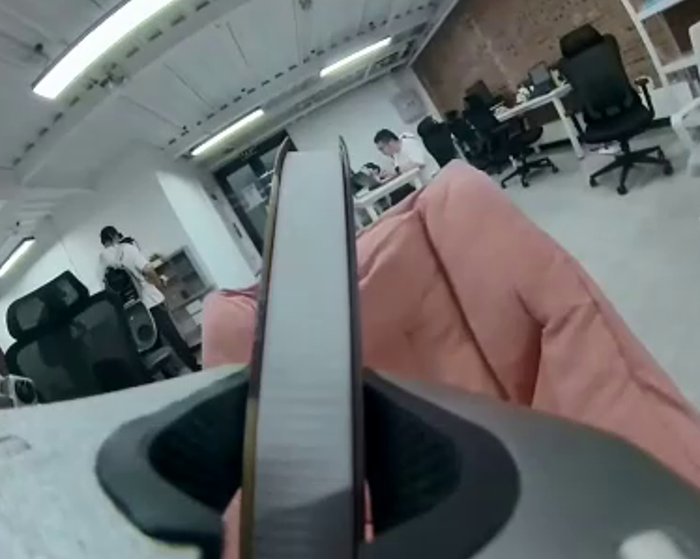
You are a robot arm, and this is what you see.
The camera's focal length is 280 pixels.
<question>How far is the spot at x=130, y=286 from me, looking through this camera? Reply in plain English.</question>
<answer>The distance from the camera to the spot at x=130, y=286 is 89.5 in.</answer>
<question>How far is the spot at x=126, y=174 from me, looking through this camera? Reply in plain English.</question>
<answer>The distance from the camera to the spot at x=126, y=174 is 113.4 in.</answer>
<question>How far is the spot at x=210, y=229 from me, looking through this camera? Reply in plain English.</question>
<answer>The distance from the camera to the spot at x=210, y=229 is 152.6 in.</answer>
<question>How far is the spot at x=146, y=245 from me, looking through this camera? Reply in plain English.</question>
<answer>The distance from the camera to the spot at x=146, y=245 is 123.7 in.</answer>
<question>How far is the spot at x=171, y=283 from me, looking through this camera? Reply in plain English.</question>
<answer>The distance from the camera to the spot at x=171, y=283 is 128.1 in.</answer>
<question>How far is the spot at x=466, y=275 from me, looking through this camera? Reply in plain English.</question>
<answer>The distance from the camera to the spot at x=466, y=275 is 17.8 in.</answer>
